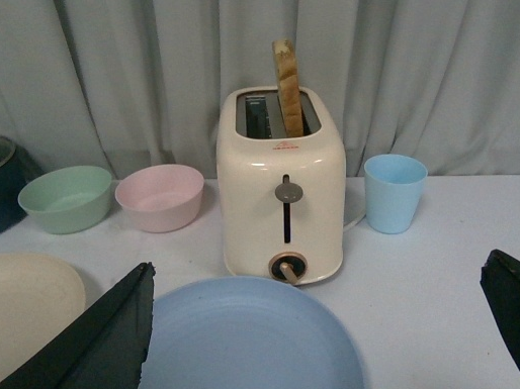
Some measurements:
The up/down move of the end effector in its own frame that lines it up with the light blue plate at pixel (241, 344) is 25.4 cm down.
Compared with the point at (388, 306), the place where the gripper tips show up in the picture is higher.
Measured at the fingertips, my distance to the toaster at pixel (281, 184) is 26.0 cm.
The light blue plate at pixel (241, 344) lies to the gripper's left.
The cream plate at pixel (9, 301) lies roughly 44.5 cm from the fingertips.
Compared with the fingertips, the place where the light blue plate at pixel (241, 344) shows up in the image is lower.
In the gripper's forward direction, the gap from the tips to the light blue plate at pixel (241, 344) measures 16.8 cm.
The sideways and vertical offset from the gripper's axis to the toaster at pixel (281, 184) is 0.2 cm right and 11.8 cm down.
